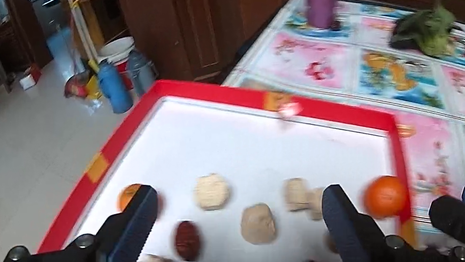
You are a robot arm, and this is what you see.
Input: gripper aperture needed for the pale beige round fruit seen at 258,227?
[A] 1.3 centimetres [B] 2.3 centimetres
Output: B
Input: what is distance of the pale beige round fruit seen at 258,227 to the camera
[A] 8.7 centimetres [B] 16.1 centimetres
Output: B
